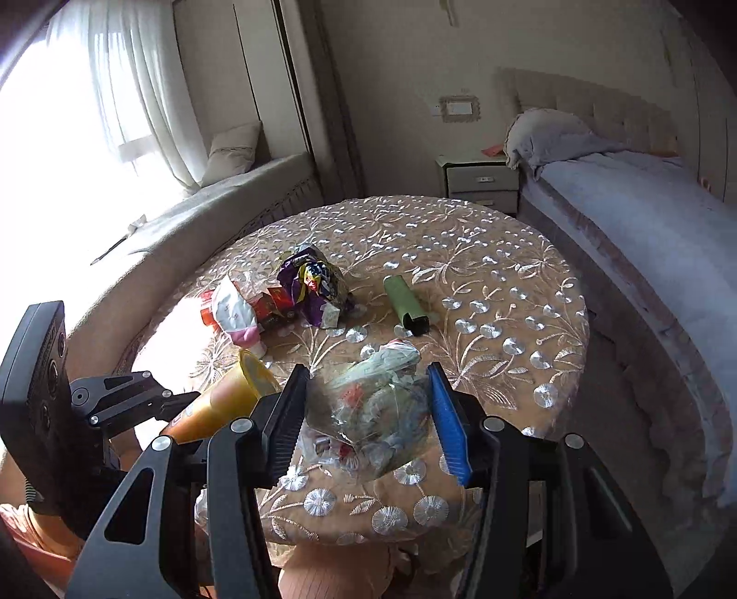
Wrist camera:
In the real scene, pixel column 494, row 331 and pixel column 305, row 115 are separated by 150.9 cm, point to point.
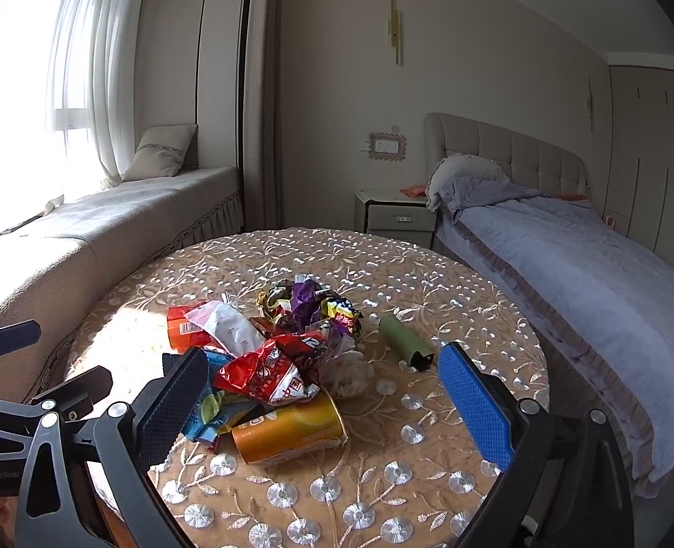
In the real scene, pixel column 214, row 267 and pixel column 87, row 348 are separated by 31.3 cm, point to point.
